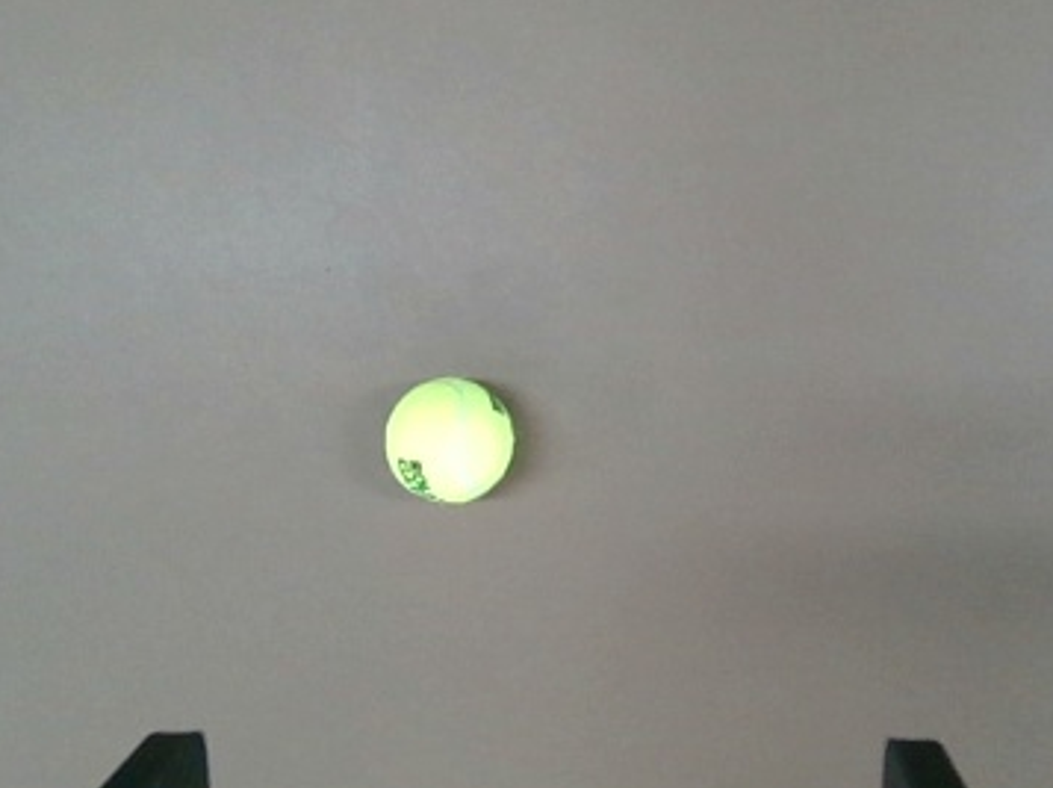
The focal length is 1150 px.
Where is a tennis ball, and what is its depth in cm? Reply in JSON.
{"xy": [446, 435], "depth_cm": 59.2}
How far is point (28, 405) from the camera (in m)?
0.656
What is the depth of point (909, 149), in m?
0.634
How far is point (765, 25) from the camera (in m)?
0.631
